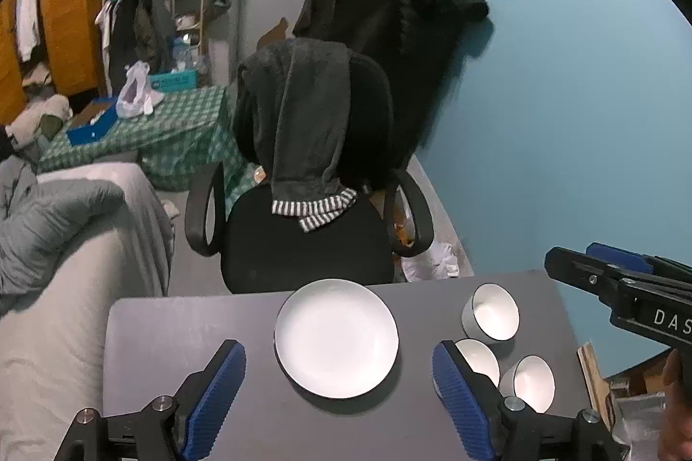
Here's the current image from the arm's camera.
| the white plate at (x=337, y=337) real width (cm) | 17 |
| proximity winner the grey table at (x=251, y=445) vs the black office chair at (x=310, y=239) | grey table |
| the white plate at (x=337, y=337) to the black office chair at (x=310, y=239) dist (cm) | 42 |
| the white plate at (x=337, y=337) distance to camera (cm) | 43 |
